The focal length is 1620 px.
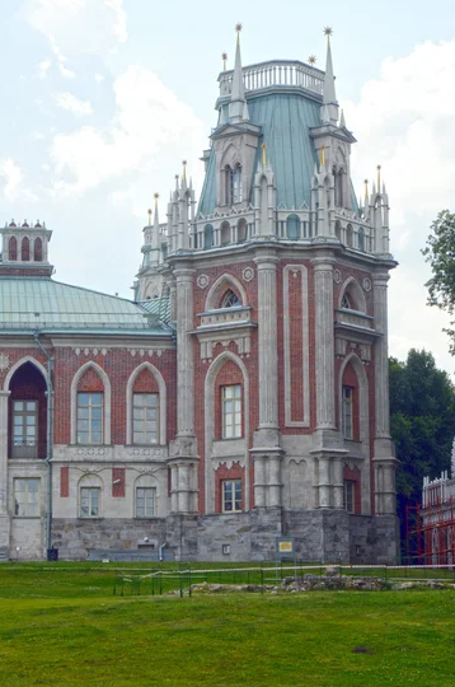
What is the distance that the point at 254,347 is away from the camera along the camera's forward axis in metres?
73.9

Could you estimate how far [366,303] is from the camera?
77.5 metres

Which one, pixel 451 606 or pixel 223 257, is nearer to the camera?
pixel 451 606

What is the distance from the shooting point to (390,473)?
7679cm

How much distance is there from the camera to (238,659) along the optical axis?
121ft

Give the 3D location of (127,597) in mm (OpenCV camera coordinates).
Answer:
(-3005, 7636, 48871)

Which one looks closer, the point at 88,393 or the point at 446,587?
the point at 446,587

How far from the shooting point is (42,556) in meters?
75.3

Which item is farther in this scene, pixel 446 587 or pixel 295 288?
pixel 295 288

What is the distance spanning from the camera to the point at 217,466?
74.7m

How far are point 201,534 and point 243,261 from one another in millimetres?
12713

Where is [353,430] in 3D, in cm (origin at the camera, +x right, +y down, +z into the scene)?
(593, 408, 7607)

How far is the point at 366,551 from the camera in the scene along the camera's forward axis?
74713 millimetres

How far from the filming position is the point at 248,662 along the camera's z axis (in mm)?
36667

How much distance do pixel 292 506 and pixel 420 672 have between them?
3697cm

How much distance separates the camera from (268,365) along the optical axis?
72.8 meters

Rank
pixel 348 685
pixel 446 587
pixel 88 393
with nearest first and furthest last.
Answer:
pixel 348 685 < pixel 446 587 < pixel 88 393

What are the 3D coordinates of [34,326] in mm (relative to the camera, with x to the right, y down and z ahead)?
(-9286, -827, 78372)

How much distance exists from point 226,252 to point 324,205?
502 cm

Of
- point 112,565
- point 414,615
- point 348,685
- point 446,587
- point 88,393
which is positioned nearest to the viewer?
point 348,685

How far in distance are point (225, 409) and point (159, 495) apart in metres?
5.52

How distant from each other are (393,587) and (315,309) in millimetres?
25347

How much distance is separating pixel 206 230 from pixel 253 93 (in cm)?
742
